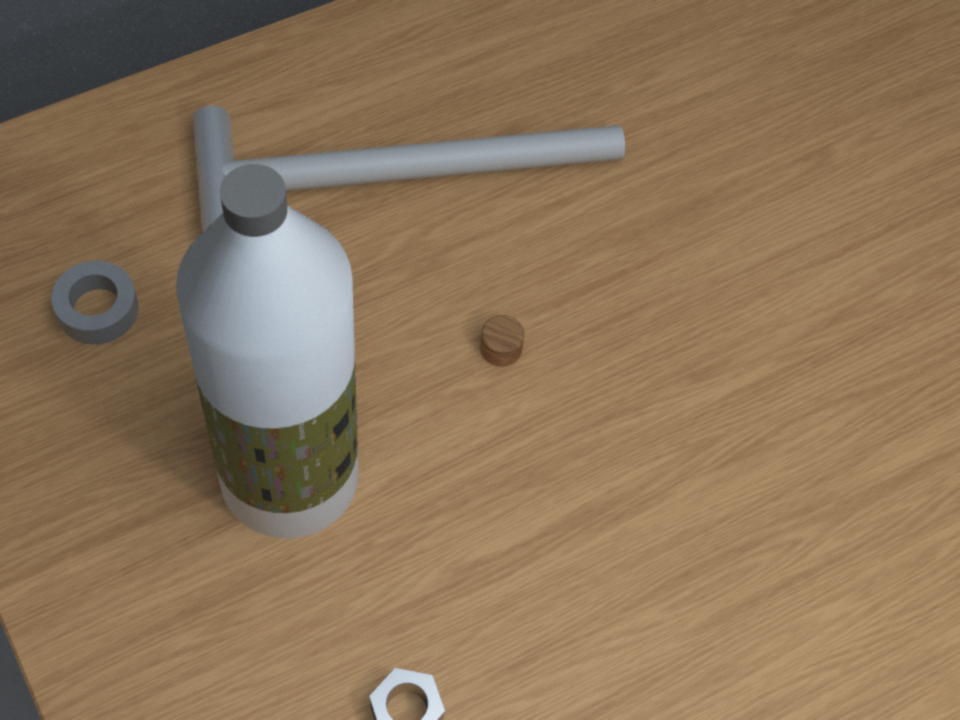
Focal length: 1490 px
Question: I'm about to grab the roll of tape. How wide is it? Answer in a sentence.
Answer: That'd be about 5.3cm.

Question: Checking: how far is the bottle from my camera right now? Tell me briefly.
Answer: Somewhere near 73.2cm.

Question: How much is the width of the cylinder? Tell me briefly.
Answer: 2.8cm wide.

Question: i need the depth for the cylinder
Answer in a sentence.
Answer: I'd say 98.6cm.

